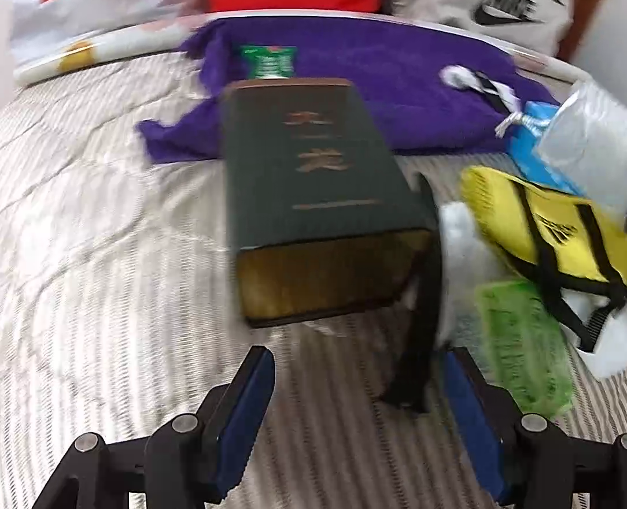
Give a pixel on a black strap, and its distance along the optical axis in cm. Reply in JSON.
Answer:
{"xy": [419, 324], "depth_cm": 14.7}

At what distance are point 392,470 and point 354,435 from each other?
0.076ft

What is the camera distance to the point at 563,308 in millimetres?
132

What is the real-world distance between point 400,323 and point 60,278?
0.19 m

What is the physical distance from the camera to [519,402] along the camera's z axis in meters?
0.12

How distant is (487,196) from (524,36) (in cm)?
47.4

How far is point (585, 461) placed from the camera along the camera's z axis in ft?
0.17

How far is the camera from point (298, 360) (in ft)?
0.52

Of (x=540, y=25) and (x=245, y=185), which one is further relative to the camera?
(x=540, y=25)

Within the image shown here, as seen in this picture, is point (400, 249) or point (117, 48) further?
point (117, 48)

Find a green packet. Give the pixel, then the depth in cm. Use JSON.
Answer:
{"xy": [524, 341], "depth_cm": 12.3}

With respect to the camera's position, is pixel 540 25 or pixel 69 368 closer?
pixel 69 368

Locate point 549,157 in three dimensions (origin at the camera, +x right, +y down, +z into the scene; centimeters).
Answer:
(8.6, -3.7, 10.8)

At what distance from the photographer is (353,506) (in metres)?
0.12

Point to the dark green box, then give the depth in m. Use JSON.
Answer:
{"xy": [313, 185], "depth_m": 0.134}

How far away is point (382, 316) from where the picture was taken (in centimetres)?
17.5

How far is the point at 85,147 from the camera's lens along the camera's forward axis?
235mm

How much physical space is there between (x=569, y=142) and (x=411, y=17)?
439 millimetres

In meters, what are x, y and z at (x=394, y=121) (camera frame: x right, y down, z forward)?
(0.052, -0.091, 0.224)

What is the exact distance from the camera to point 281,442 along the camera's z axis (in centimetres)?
13.6
